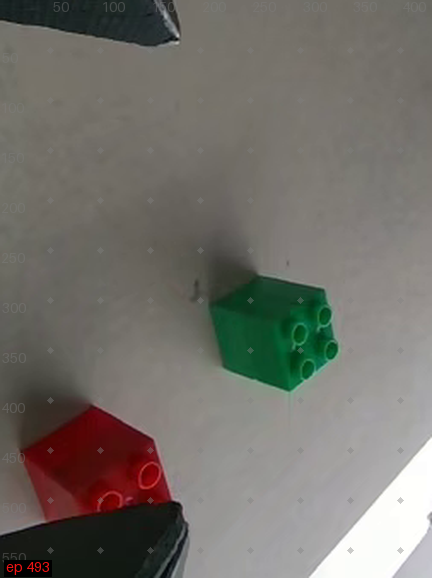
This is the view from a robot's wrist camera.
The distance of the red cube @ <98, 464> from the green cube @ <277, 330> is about 80 mm.
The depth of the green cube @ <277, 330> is 253 mm.
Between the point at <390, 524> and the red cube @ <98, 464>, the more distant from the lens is the point at <390, 524>.
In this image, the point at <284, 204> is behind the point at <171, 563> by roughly 199 mm.
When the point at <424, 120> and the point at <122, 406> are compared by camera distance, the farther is the point at <424, 120>.
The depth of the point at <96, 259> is 235 mm.
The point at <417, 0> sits 334 mm from the camera.
